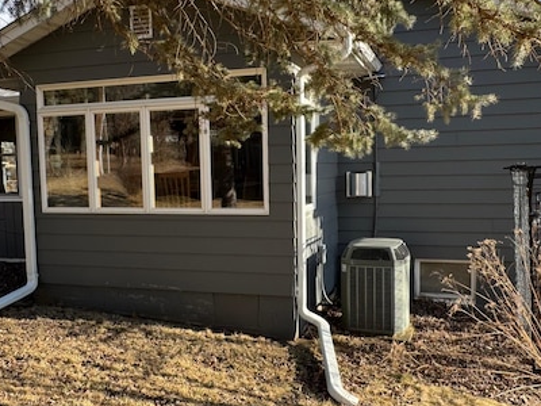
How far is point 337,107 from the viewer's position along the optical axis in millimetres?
3682

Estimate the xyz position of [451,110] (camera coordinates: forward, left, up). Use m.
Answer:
(3.61, -1.22, 0.63)

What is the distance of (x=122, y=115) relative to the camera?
5255 millimetres

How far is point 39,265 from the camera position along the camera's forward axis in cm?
566

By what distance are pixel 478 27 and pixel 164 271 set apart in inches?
141

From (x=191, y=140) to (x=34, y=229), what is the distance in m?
2.05

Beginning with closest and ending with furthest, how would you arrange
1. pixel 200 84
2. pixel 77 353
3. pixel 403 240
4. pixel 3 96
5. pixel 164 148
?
pixel 200 84 → pixel 77 353 → pixel 164 148 → pixel 403 240 → pixel 3 96

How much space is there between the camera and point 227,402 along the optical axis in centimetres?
361

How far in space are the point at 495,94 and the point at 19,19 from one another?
4.67 metres

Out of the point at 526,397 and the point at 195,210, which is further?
the point at 195,210

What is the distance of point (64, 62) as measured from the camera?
532 centimetres

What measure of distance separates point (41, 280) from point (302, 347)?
295cm

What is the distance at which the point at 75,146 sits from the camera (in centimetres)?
543

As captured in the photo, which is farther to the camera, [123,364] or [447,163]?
[447,163]

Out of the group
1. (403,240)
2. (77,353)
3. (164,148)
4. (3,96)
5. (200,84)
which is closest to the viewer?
(200,84)

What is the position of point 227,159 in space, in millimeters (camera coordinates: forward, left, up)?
(5025, 406, 415)

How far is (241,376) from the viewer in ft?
13.3

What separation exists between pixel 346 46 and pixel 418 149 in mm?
2584

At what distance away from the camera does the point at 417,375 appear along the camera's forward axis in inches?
166

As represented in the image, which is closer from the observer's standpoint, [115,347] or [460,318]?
[115,347]

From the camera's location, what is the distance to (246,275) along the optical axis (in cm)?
503

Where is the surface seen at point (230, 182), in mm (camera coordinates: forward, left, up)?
(5035, 381, 197)

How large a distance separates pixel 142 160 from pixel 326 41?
2.35m
